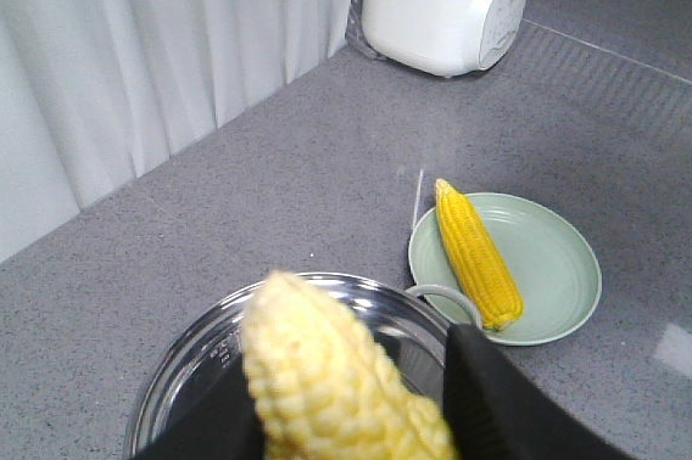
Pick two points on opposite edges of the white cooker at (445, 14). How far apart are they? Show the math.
Physical size ≈ 24.0 cm
Edge pixels: (360, 14), (523, 14)
Size in pixels = 523 - 360 = 163 px
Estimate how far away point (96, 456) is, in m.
0.497
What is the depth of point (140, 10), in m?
0.610
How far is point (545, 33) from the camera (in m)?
0.994
